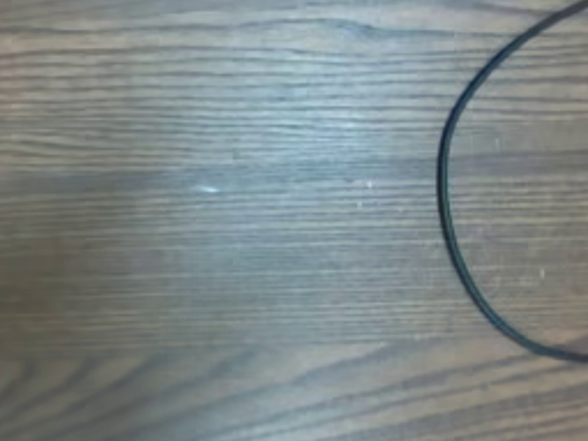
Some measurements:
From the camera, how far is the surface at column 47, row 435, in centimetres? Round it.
36cm
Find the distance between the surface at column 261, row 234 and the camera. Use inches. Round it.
15in
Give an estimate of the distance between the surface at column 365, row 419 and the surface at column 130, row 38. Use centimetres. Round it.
22cm
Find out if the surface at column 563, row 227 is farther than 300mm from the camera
yep
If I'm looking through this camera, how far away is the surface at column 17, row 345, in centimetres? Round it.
36cm
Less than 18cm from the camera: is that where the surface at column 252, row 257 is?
nope
